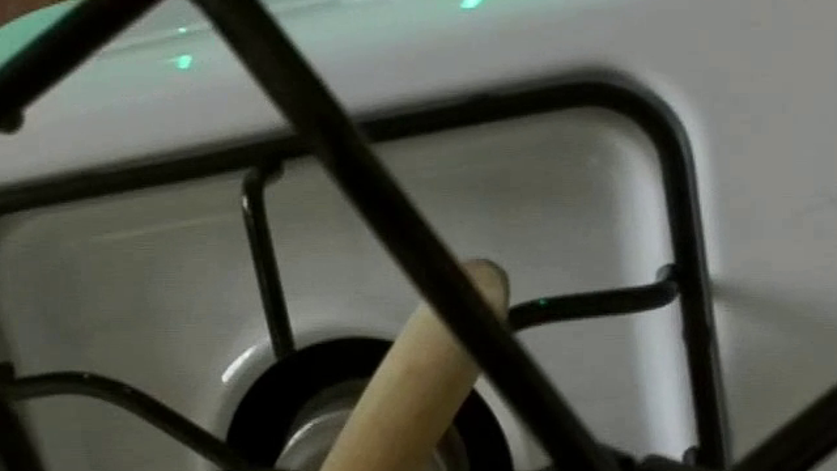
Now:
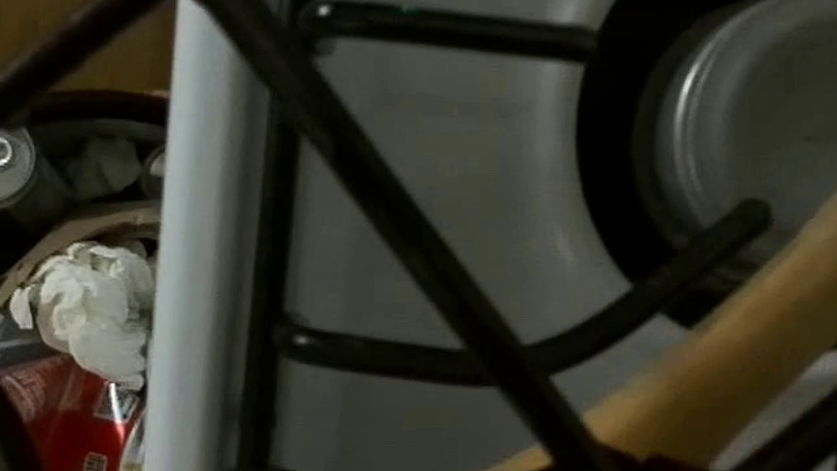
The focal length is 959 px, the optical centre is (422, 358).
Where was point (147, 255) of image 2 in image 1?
hidden
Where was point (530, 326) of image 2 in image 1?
out of view
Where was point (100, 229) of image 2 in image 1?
hidden
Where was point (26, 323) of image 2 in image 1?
out of view
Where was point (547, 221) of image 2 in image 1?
out of view
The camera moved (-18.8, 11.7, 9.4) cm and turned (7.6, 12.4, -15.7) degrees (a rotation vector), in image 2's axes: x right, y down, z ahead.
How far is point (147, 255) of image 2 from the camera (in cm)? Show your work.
Match in image 1: hidden, so can't triangulate
Depth ≈ 48.0 cm
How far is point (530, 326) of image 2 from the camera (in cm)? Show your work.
Match in image 1: out of view, so can't triangulate
Depth ≈ 21.8 cm
